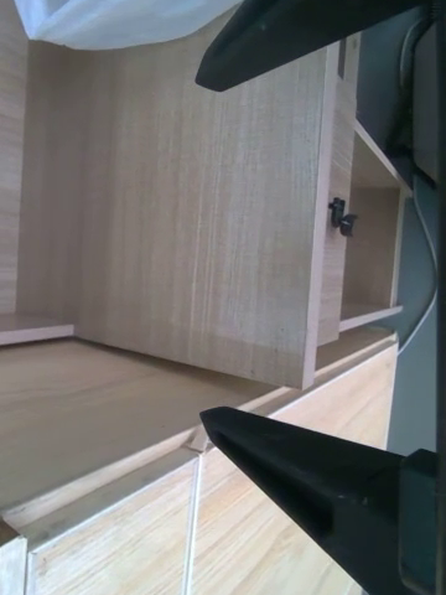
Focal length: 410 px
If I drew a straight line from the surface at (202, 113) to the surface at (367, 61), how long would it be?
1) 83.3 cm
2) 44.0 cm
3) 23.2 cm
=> 1
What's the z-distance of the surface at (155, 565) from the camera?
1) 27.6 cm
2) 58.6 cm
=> 1
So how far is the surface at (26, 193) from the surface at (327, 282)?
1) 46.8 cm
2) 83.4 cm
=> 1
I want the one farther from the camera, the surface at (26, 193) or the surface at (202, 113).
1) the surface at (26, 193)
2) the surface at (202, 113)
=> 1
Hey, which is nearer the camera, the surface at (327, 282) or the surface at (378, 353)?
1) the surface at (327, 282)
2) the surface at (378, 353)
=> 1
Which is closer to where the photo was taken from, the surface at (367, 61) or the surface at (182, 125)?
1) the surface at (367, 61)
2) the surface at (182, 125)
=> 2
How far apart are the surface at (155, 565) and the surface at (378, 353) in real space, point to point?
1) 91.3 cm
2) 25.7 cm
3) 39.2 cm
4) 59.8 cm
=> 4
